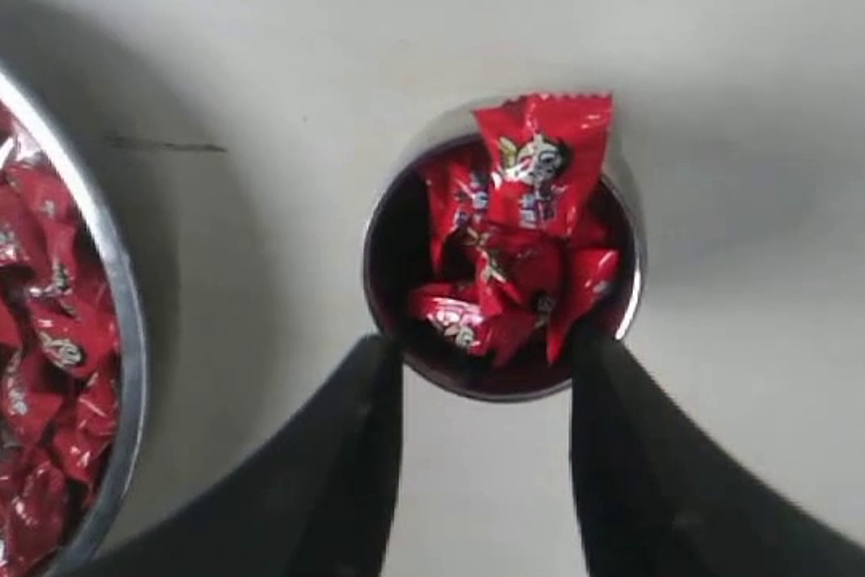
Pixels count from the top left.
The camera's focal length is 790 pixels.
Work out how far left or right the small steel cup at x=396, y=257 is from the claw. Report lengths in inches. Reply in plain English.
The left/right displacement of the small steel cup at x=396, y=257 relative to the tool tip is 0.9 inches to the left.
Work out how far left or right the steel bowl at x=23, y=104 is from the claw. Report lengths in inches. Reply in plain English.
The left/right displacement of the steel bowl at x=23, y=104 relative to the tool tip is 5.2 inches to the left.
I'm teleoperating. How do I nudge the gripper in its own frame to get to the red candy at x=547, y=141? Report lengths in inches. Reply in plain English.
The TCP reaches the red candy at x=547, y=141 after a tool-frame translation of 0.5 inches to the right, 0.9 inches up and 2.2 inches forward.
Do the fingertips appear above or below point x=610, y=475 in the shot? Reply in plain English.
In the shot, the fingertips are above point x=610, y=475.
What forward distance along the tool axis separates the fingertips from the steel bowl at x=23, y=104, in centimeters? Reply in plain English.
Along the tool axis, the steel bowl at x=23, y=104 sits beyond the tool tip by 12.2 centimeters.
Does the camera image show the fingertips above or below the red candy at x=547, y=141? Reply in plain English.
In the camera image, the fingertips are below the red candy at x=547, y=141.
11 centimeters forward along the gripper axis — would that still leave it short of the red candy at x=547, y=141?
No
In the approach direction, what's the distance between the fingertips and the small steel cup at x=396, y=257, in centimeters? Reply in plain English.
Along the gripper's pointing direction, the small steel cup at x=396, y=257 lies ahead of the fingertips by 7.4 centimeters.
